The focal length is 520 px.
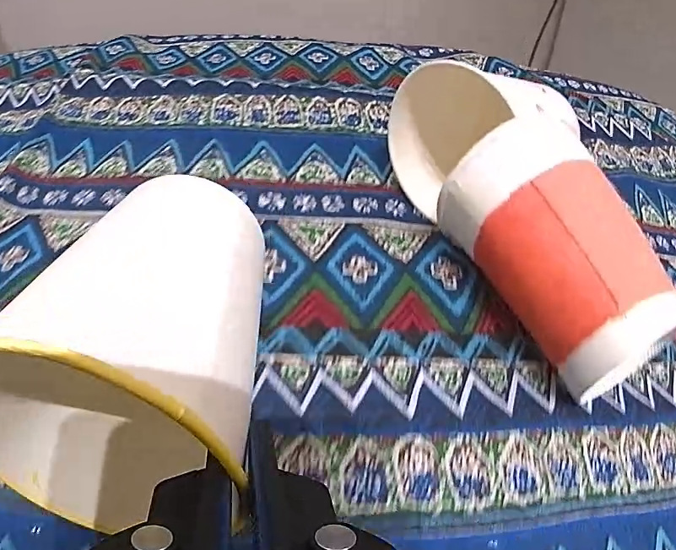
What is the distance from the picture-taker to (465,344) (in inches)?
7.63

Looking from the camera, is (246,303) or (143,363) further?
(246,303)

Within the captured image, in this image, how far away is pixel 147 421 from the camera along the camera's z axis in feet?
0.44

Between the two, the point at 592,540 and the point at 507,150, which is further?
the point at 507,150

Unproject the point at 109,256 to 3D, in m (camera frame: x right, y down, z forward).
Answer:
(-0.053, -0.005, 0.113)

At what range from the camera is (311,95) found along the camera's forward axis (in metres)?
0.30

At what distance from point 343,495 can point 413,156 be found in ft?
0.53

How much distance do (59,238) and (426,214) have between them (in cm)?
16.7

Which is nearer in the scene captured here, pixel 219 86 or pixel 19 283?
pixel 19 283

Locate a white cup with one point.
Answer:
(473, 117)

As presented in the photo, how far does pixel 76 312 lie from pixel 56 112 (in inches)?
9.16

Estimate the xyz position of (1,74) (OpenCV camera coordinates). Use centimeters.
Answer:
(-23.6, -15.4, 30.0)

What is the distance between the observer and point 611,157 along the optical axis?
1.060 ft

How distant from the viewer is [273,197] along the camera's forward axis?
9.29 inches

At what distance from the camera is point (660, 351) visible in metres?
0.21

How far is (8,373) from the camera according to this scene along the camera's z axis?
0.11 metres

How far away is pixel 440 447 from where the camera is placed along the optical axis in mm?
162

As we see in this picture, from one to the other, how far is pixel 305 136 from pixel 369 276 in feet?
0.35
